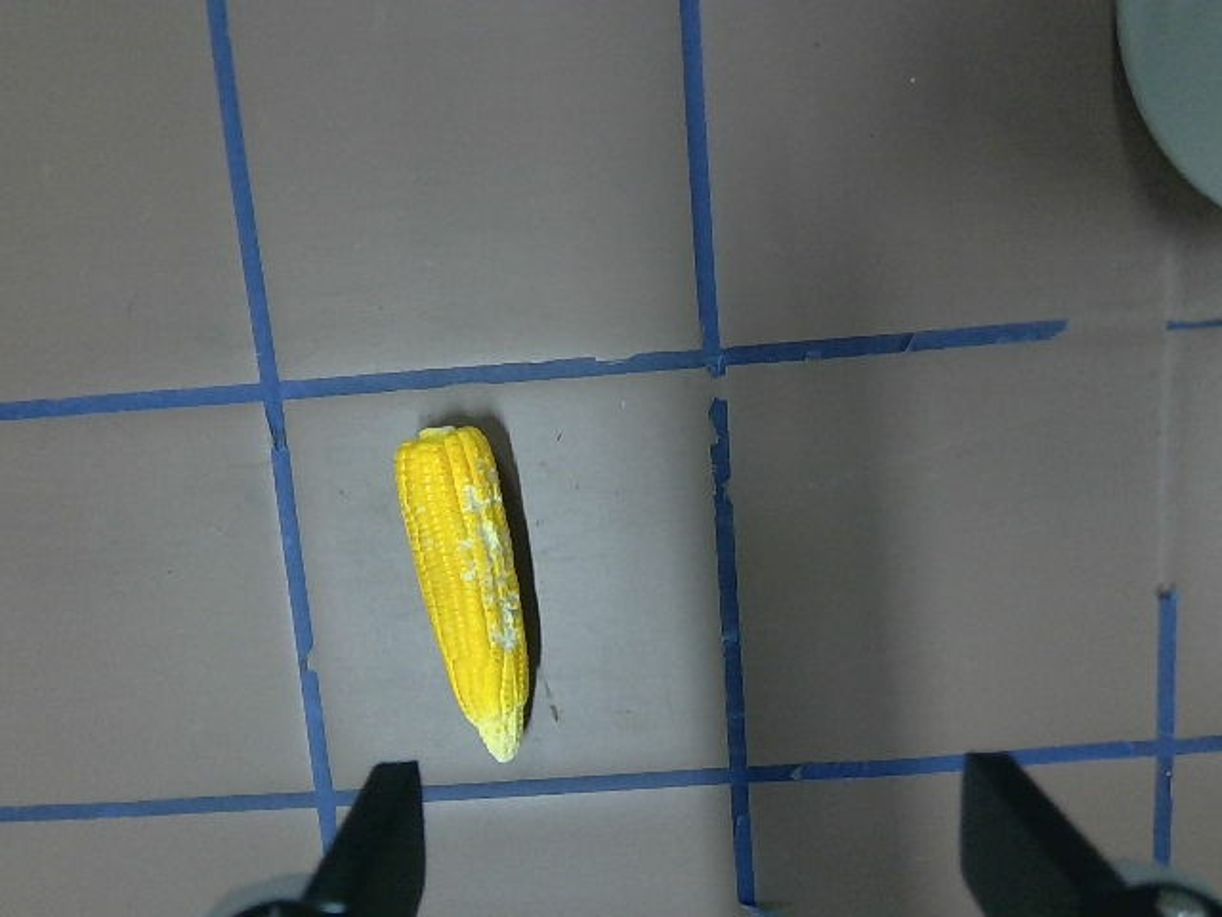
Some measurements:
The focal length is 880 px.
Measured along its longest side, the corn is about 0.19 m.
